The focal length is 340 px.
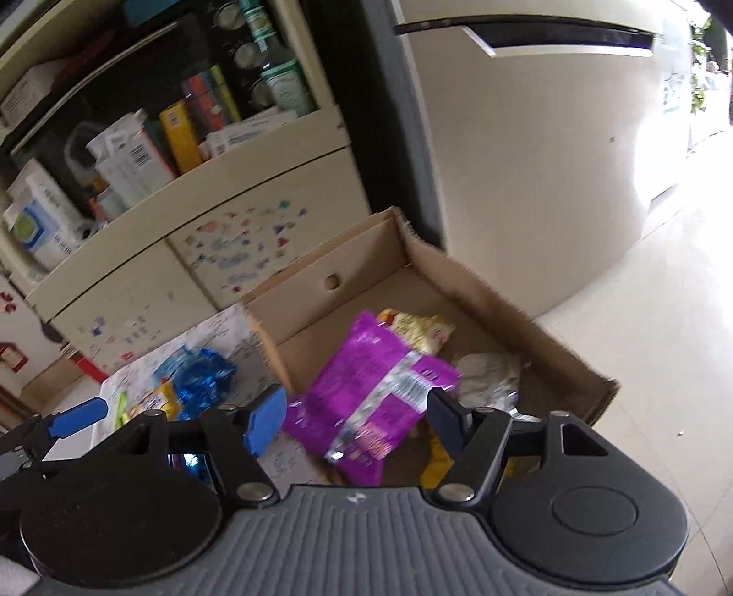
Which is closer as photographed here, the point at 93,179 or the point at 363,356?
the point at 363,356

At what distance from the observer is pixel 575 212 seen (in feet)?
1.539

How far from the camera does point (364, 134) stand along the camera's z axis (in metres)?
0.488

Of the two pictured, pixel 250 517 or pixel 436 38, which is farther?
pixel 436 38

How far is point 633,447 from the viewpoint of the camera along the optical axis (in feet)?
1.454

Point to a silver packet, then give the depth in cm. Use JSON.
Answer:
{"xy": [490, 376], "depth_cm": 24.1}

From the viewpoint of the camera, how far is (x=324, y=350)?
362 mm

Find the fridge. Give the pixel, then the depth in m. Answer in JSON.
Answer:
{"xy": [550, 160], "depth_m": 0.384}

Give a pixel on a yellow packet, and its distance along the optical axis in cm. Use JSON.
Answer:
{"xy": [421, 330], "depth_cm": 29.5}

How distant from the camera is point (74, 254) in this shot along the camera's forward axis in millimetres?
343

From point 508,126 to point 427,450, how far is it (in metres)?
0.366

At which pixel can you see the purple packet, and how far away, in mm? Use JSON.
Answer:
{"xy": [375, 389], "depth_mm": 226}

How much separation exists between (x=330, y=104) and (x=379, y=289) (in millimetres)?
243

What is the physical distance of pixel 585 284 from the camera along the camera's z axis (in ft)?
2.112

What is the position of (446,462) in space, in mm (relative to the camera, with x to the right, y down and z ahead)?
(64, 106, 221)

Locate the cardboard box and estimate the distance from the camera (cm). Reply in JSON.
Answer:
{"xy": [481, 298], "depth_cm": 29.6}

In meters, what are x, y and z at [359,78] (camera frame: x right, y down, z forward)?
(0.004, -0.345, 0.414)

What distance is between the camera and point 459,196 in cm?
38.6

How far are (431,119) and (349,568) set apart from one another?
1.225 feet

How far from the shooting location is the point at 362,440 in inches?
8.23

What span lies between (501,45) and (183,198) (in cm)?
42.0
